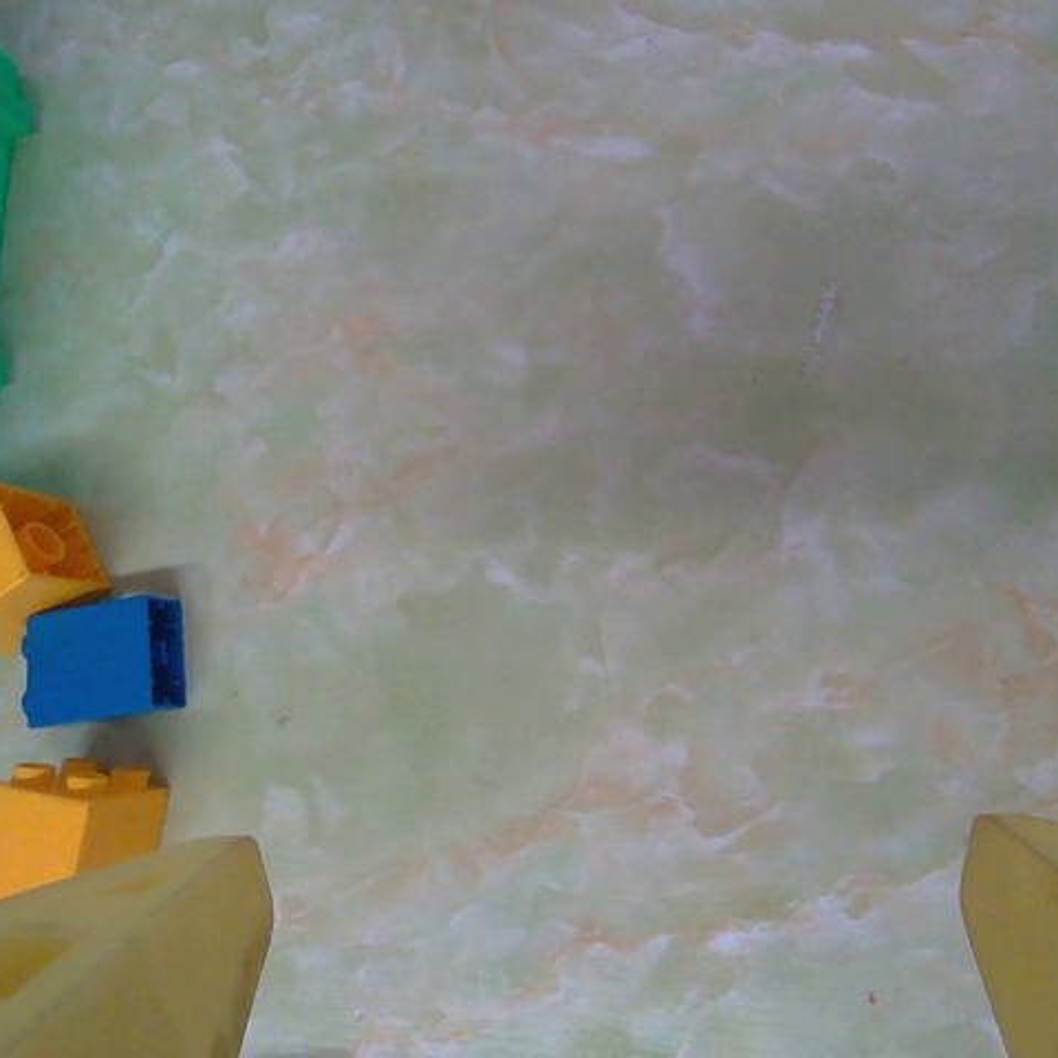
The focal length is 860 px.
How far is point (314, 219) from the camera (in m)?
0.26
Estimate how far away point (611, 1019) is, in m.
0.21
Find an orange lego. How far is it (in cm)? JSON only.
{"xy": [5, 552], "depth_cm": 22.6}
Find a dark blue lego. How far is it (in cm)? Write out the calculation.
Position in the image: (109, 660)
Opposite edges: (27, 671), (181, 649)
Apparent size = √((181 - 27)² + (671 - 649)²) = 156 px
Actual size ≈ 4.1 cm
Depth = focal length × actual size / apparent size = 860 × 4.1 / 156 = 22.6 cm
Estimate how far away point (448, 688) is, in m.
0.23
